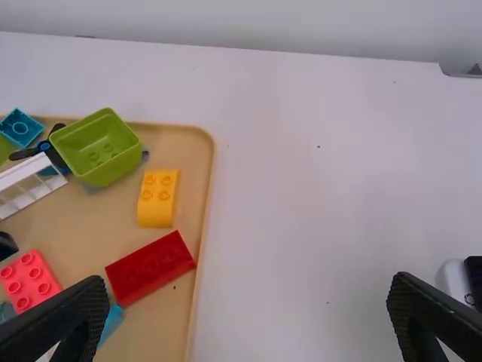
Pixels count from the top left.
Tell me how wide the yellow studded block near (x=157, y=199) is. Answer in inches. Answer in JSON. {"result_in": 1.3}
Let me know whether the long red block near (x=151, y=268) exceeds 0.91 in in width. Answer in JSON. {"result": true}
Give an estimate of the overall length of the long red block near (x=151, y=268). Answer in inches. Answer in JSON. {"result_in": 2.5}
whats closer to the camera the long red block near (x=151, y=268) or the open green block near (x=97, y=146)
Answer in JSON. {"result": "long red block"}
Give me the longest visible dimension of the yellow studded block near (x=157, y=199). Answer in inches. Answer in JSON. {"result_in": 2.2}
